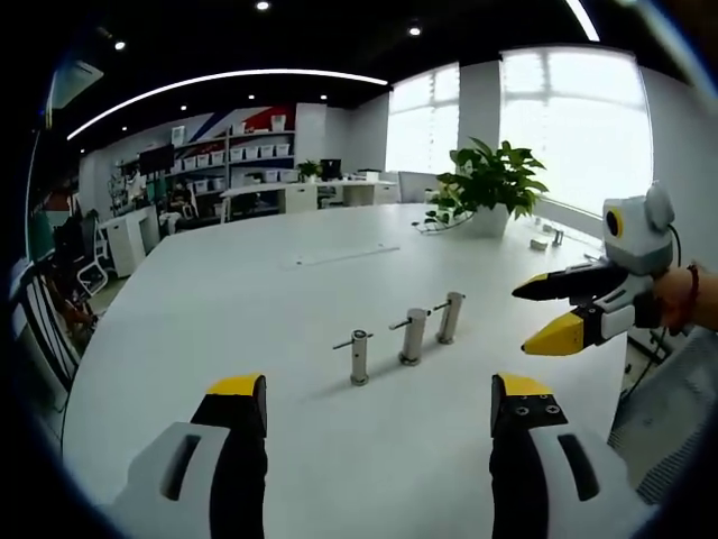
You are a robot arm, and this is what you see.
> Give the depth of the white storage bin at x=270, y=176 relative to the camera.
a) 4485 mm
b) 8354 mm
a
